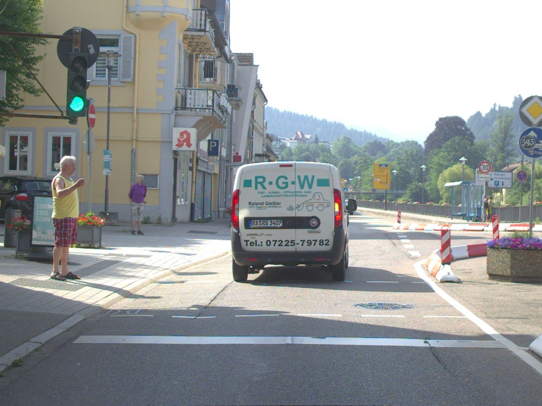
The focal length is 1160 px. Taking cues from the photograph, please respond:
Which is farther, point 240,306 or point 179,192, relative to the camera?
point 179,192

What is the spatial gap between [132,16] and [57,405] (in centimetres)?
3490

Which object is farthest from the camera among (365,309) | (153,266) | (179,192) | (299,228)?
(179,192)

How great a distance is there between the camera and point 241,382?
343 inches

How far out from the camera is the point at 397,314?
13.4m

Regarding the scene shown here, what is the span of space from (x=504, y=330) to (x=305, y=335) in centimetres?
221

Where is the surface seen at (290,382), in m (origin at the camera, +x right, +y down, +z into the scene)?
(0.14, 1.34, 8.75)

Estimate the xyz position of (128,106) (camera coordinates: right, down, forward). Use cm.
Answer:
(-509, -343, 4162)

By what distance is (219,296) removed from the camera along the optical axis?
15.6 metres

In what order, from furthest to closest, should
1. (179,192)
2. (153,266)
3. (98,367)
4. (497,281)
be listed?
(179,192)
(153,266)
(497,281)
(98,367)

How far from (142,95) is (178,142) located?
2.15 m

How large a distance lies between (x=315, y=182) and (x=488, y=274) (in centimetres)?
430

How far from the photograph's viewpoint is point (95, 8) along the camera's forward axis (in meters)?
41.9

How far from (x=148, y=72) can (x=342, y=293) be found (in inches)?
1060

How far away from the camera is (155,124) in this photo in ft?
137

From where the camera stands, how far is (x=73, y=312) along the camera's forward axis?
1304 cm

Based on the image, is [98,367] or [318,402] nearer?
[318,402]

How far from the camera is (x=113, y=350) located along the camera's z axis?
10270 mm

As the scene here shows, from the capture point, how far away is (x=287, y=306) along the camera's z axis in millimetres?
14174

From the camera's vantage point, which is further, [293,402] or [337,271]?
[337,271]

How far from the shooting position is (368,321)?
494 inches

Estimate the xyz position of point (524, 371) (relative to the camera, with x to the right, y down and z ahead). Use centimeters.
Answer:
(208, 137, 948)

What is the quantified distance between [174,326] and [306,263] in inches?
216
